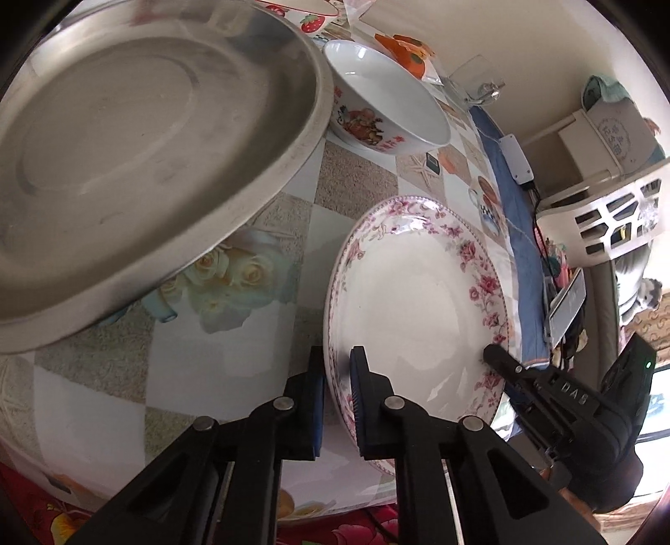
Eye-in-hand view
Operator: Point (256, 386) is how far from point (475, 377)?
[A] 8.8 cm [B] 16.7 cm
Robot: B
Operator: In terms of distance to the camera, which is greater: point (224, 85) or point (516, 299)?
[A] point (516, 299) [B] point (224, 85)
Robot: A
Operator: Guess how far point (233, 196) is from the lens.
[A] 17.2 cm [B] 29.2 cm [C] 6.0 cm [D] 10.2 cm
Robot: C
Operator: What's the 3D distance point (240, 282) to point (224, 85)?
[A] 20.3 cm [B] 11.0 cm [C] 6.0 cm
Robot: B
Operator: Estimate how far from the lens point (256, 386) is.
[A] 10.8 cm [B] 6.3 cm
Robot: A
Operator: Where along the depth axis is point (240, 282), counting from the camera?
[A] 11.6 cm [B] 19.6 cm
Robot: A
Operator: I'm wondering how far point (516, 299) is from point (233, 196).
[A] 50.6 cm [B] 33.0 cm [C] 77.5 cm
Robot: B
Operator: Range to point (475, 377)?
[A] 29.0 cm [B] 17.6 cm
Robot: B
